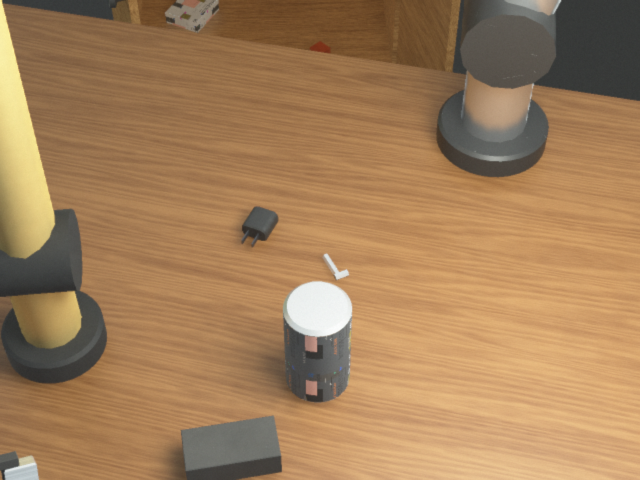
Query: In this picture, how far from the camera is the can at (317, 341)?
Result: The camera is separated from the can at (317, 341) by 104 cm.
Query: I'd like the distance from the camera to the charger at (259, 224).
Result: The range from the camera to the charger at (259, 224) is 126 cm.
Query: Along the viewing direction, how far away is the spot at (515, 152)?
Result: The camera is separated from the spot at (515, 152) by 131 cm.
Query: How far is the box at (232, 450) from where the picture was taken?
Result: Looking through the camera, the box at (232, 450) is about 105 cm away.
Query: Compare the depth of the spot at (267, 465) and the spot at (401, 12); which is closer to the camera?
Result: Measured from the camera, the closer of the spot at (267, 465) and the spot at (401, 12) is the spot at (267, 465).
Query: Between the box at (232, 450) and the charger at (259, 224), how far is it?
Result: Straight-line distance, the charger at (259, 224) to the box at (232, 450): 30 cm.
